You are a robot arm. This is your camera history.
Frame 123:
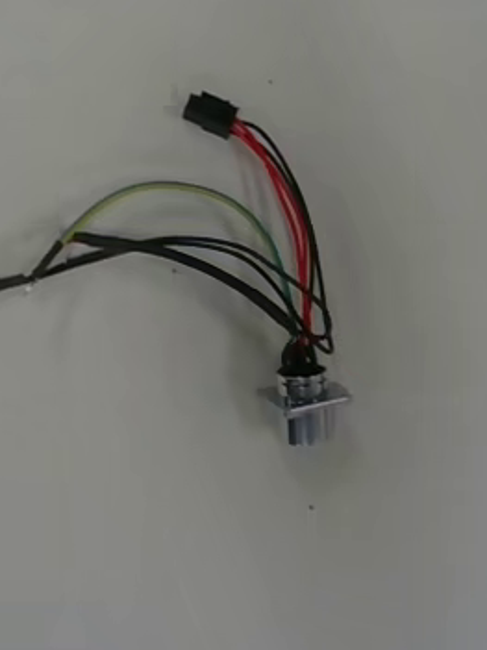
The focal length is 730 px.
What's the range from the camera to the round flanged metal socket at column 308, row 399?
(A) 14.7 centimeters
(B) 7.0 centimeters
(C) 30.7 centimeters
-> C
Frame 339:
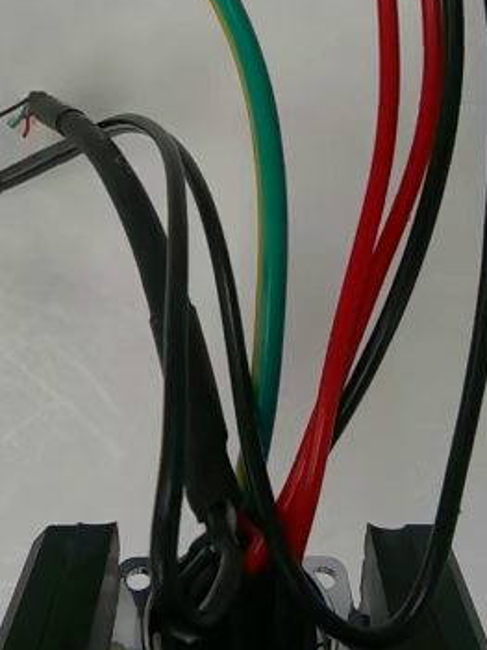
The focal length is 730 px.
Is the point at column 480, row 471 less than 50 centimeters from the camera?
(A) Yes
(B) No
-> A
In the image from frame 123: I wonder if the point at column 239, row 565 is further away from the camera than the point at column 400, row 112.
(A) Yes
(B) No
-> B
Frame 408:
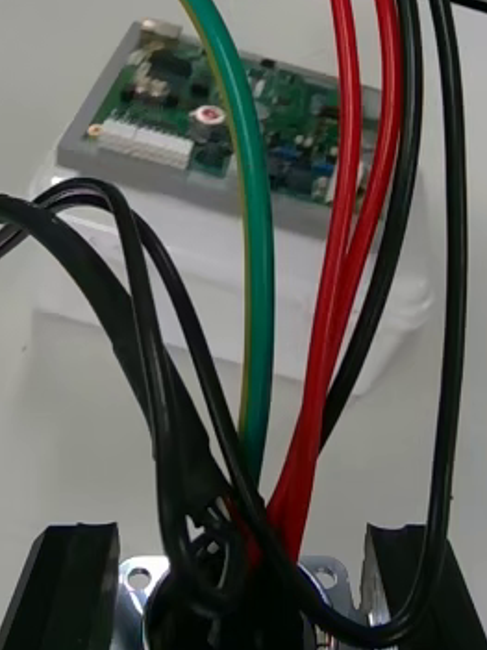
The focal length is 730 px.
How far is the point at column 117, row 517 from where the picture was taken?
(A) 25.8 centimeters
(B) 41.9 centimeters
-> B
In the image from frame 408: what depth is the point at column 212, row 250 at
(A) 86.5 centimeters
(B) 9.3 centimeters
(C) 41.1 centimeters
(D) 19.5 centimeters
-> C
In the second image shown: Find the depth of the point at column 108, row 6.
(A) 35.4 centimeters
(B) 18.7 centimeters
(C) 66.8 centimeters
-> B
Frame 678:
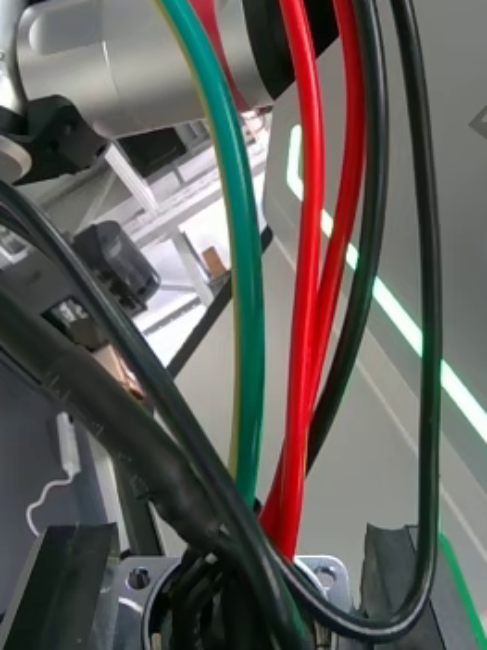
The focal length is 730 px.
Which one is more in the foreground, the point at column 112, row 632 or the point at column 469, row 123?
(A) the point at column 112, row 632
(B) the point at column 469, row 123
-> A
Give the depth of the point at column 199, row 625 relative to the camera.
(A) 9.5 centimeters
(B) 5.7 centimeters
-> A
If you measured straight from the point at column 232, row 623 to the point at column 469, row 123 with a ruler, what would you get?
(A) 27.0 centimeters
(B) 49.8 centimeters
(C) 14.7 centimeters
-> C
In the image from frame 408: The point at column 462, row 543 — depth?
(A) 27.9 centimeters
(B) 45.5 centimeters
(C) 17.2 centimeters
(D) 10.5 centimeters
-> B
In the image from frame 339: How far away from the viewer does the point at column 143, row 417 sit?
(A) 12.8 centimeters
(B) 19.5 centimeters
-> B
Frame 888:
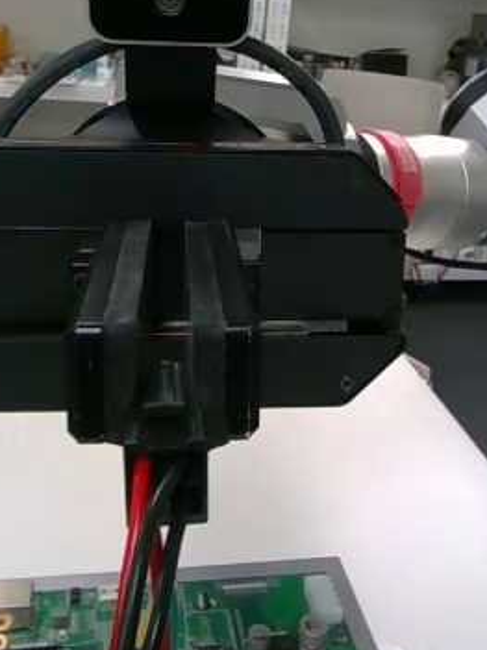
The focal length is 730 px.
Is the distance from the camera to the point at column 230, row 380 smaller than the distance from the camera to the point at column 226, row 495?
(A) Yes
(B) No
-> A
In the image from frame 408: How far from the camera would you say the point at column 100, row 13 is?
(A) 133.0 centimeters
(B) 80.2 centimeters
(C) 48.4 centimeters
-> B
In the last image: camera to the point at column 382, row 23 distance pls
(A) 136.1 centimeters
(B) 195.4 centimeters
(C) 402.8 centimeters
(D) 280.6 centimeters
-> D
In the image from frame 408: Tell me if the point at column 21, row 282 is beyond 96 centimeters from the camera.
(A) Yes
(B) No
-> B
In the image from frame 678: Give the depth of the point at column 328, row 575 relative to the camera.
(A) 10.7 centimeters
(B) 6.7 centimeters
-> A
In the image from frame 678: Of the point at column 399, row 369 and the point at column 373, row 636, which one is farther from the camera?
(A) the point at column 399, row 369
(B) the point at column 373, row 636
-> A
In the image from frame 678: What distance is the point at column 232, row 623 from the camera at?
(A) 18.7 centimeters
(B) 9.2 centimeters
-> B
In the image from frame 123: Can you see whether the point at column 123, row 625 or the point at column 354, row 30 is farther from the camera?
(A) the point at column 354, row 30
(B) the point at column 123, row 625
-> A
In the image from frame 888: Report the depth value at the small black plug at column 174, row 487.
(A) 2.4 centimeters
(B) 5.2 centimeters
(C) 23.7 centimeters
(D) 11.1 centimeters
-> D
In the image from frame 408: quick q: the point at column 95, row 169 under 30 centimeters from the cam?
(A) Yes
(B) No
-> B
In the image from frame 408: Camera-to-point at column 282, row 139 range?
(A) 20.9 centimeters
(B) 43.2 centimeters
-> B
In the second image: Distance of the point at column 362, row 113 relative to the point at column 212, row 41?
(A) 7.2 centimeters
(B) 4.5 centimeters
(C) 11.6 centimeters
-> B
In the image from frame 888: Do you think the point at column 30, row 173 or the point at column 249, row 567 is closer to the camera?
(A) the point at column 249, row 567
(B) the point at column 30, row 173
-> B
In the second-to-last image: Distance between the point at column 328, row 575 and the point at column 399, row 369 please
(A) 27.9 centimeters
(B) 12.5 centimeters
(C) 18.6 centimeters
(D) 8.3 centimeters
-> D
